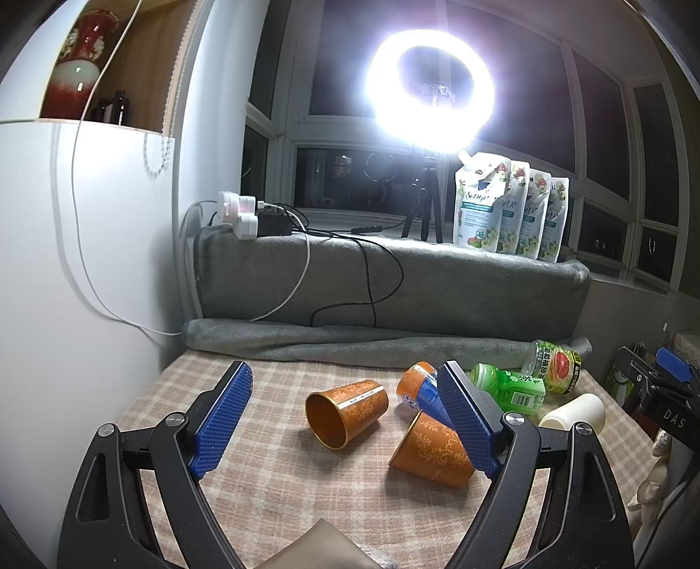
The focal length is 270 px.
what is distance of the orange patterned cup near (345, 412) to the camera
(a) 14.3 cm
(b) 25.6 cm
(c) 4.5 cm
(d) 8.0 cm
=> b
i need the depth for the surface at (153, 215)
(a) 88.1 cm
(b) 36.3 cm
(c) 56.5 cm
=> b
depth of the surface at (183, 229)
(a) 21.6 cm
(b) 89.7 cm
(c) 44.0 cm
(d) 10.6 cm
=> c
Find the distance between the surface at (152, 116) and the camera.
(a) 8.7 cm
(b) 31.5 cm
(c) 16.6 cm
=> b
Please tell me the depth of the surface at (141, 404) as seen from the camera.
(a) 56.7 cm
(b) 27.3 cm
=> b
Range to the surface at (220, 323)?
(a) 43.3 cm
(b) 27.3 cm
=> a
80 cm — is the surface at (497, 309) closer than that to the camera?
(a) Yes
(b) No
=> a
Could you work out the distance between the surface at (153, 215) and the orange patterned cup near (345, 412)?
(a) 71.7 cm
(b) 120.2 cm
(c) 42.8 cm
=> c
